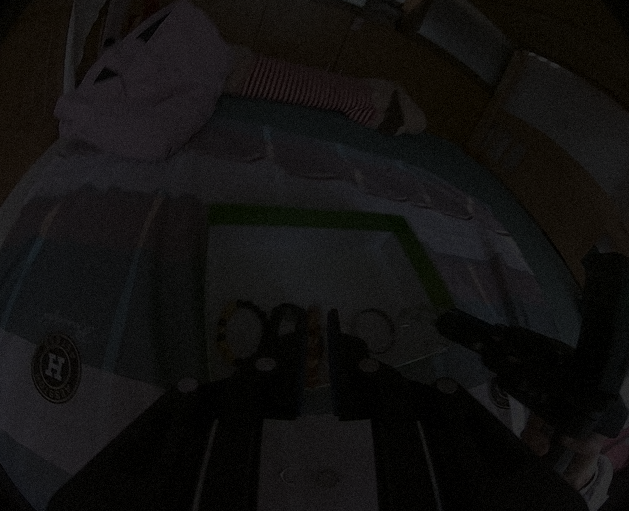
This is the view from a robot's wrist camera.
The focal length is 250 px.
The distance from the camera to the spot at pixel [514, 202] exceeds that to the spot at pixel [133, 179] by 27.8 in.
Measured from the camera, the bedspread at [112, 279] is 9.1 in away.
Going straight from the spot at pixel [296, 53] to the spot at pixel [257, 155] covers 30.3 in.
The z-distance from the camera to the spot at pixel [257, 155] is 19.3 in.
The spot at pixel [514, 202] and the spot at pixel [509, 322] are 41.1 in apart.
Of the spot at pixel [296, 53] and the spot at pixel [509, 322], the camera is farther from the spot at pixel [296, 53].
